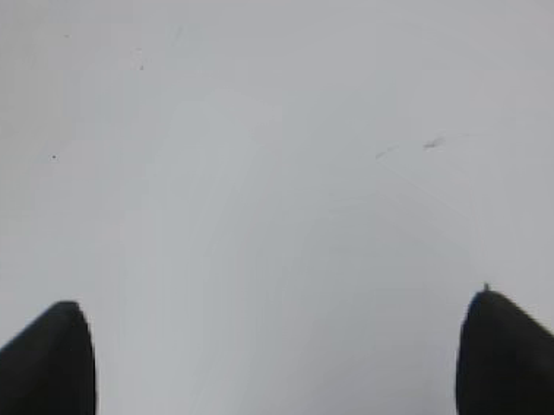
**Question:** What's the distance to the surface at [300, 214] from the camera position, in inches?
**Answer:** 14.7 inches

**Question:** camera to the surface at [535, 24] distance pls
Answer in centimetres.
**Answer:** 43.2 centimetres

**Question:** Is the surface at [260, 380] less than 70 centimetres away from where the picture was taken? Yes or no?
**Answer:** yes

